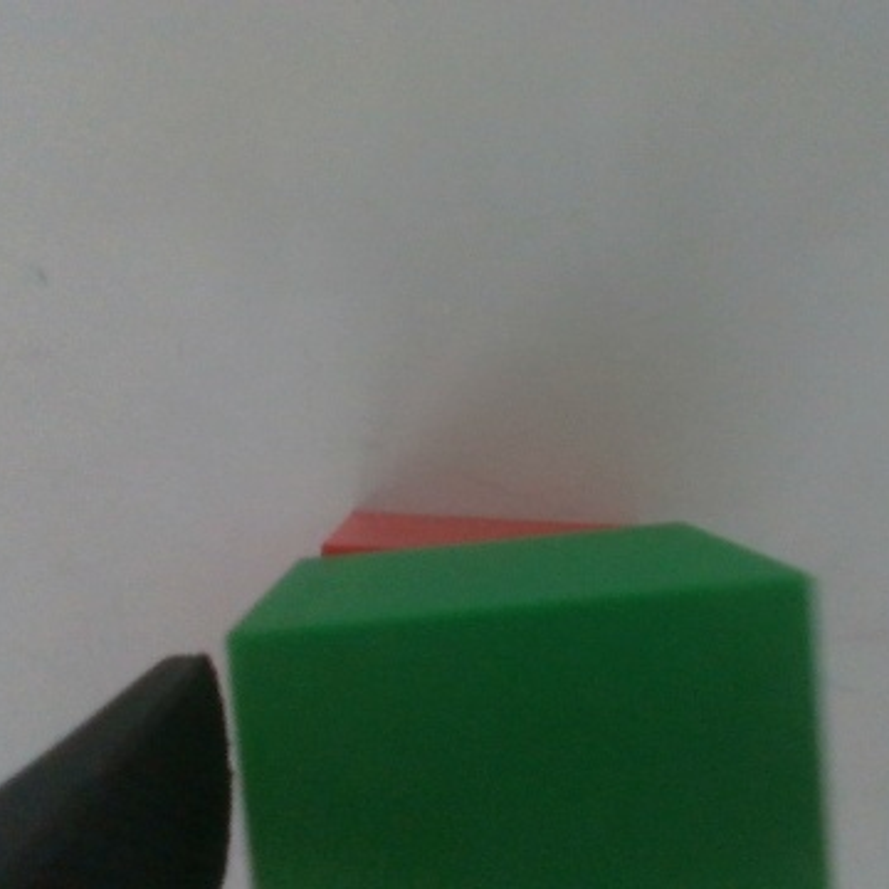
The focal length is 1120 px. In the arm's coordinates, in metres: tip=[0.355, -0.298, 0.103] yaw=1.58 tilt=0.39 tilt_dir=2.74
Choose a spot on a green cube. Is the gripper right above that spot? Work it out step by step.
Green cube: at (529, 719)
Spot straight below the gripper: (577, 736)
Error right in the picture ≈ -0.006 m
Error up in the picture ≈ 0.005 m
Picture right, in the arm's axes = (cos(yaw), sin(yaw)) = (cos(1.58), sin(1.58)) = (-0.009, 1.000)
Picture up, in the arm's axes = (-sin(yaw), cos(yaw)) = (-1.000, -0.009)
Move = error right × picture right + error up × picture up = -0.006 × (-0.009, 1.000) + 0.005 × (-1.000, -0.009) = (-0.005, -0.006) m
Target = tip + move = (0.355, -0.298) + (-0.005, -0.006) = (0.350, -0.304) m
Length of the move = √((-0.005)² + (-0.006)²) = 0.008 m
Lined up (within 0.02 m)? 0.008 < 0.02, so yes
